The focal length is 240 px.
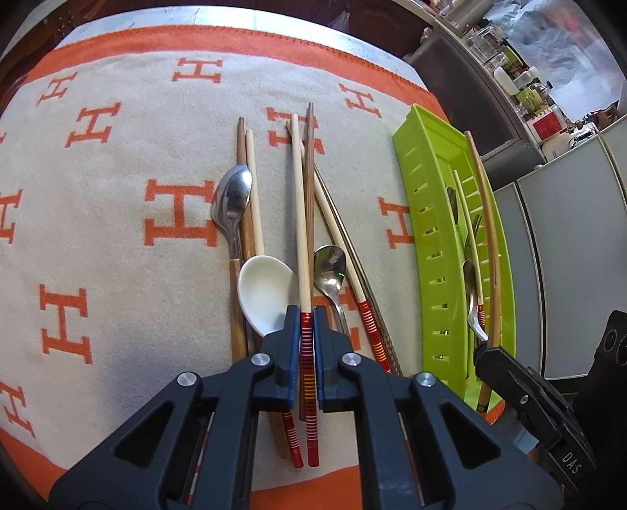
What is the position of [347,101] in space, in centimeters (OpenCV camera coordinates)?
(4.2, -15.2, 21.8)

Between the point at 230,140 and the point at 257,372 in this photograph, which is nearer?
the point at 257,372

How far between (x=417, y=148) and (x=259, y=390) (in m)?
0.216

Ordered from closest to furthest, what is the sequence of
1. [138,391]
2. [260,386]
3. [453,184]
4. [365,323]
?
[260,386] < [138,391] < [365,323] < [453,184]

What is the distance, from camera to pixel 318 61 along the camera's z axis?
22.4cm

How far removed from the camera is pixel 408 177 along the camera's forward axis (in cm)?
20.4

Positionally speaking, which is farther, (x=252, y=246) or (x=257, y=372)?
(x=252, y=246)

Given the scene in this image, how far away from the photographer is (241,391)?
62 mm

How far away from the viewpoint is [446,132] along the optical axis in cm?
22.0

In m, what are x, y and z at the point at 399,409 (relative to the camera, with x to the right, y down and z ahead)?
(0.030, 0.053, 0.062)

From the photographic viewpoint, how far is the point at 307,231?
0.498 feet

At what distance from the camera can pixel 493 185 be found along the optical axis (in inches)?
22.22

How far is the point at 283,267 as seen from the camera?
12.9 cm

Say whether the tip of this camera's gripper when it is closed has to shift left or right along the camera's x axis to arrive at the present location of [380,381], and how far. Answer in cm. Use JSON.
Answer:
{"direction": "right", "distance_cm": 2.3}

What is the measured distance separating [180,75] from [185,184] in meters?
0.122

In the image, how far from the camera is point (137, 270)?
0.112 meters

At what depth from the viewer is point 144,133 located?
0.131 m

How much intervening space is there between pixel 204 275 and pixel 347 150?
152 millimetres

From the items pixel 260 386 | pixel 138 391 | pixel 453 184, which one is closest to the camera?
pixel 260 386

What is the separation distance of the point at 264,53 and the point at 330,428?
0.345 metres

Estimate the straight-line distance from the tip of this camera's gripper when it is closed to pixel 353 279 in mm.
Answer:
44

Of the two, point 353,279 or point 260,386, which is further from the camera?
point 353,279

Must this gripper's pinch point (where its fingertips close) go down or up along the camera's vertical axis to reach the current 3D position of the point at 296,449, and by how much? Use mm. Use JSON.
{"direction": "down", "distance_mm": 91}

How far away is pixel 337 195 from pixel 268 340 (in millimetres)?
120

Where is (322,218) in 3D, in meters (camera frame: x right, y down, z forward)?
(0.011, -0.019, 0.167)

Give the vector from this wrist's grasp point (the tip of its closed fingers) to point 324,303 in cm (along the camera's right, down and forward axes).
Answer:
(1.1, 0.1, 1.9)

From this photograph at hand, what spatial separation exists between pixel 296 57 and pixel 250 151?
0.535 ft
